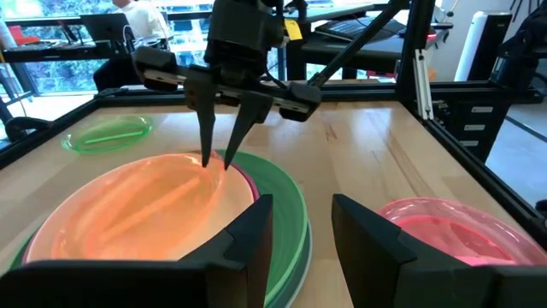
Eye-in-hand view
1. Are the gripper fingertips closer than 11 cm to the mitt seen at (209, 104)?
I don't see any mitt in this image.
2. In the end effector's frame, what displacement reaches the pink plate seen at (444, 235)?
16.7 cm right, 12.1 cm down and 14.8 cm forward.
